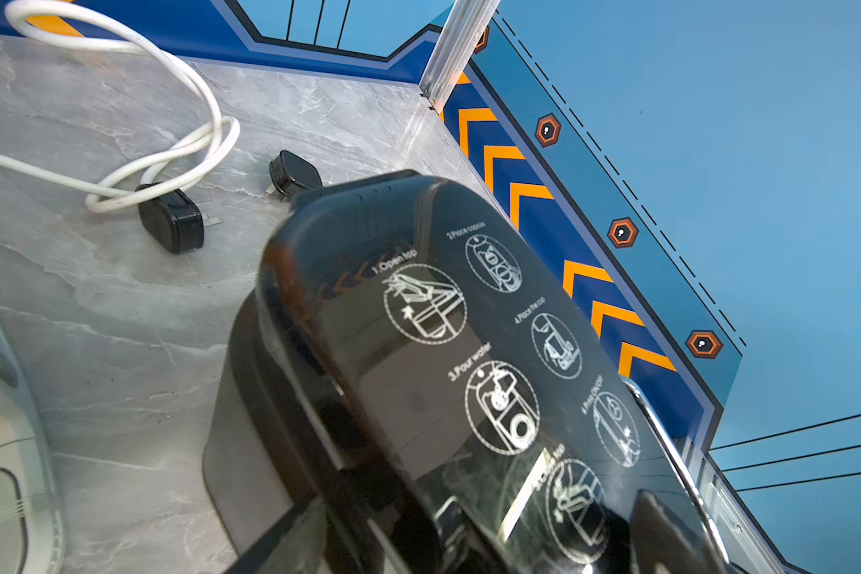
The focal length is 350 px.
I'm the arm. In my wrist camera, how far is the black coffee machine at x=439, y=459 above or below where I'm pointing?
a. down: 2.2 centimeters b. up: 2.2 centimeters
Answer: b.
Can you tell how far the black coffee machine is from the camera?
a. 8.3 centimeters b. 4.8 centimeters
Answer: a.
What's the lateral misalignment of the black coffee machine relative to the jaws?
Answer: Left: 0.9 centimeters.
